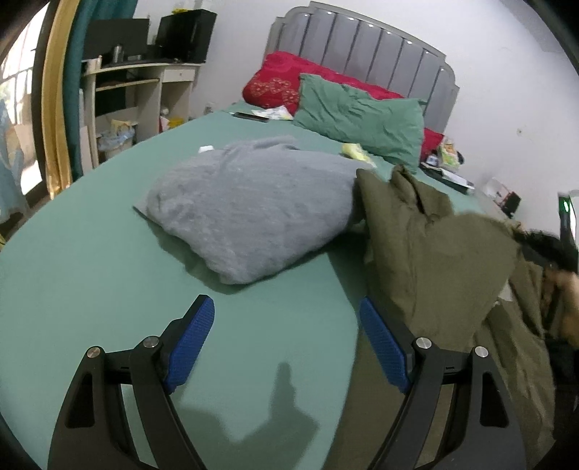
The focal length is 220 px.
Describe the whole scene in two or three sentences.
This is a bedroom with a large bed covered in a green sheet, with red and green pillows against a grey panelled headboard. A bundled grey cloth lies on the bed, and an olive-coloured cloth is draped at the right side. A desk with dark equipment on it stands in the left background, near some curtains.
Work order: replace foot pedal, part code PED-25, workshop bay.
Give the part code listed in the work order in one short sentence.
The part code is PED-25.
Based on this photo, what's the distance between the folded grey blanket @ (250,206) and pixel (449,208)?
Roughly 52.7 cm.
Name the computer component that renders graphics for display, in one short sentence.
The graphics processing unit, or GPU, renders graphics for display.
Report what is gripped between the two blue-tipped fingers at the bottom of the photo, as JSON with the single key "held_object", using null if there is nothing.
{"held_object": null}
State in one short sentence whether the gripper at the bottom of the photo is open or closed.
The gripper is open.
